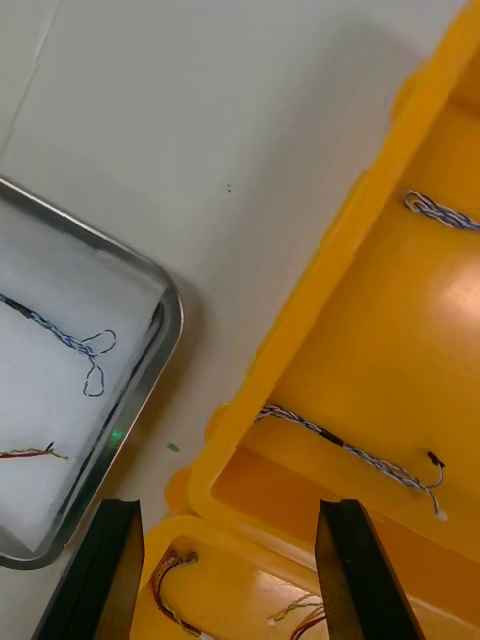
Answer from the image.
Q1. Which is the more distant of pixel 26,381 and pixel 354,64? Tell me briefly.
A1. It would be pixel 26,381.

Q2. How far is pixel 207,579 from pixel 221,633? Tell me briefly.
A2. Best guess: 5.7 cm.

Q3. In this picture, how far from the camera is pixel 298,544? Tell me briefly.
A3. That's 23.8 cm.

Q4. How far does the camera sit from pixel 207,579? Tell me briefly.
A4. Roughly 32.1 cm.

Q5. Identify the one closer to the camera: pixel 225,244 or pixel 221,633. Tell me briefly.
A5. Pixel 225,244 is nearer the lens.

